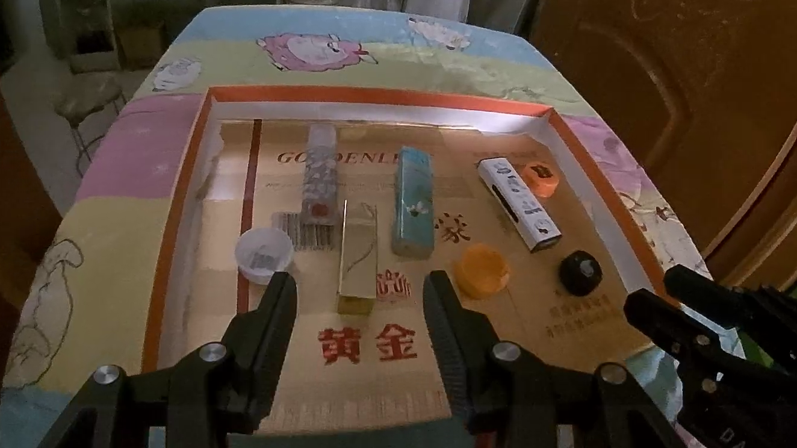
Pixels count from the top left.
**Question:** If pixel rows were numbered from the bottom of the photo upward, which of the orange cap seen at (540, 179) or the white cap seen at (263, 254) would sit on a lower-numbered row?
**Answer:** The white cap.

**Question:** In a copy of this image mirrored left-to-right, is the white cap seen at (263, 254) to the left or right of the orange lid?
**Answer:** Right.

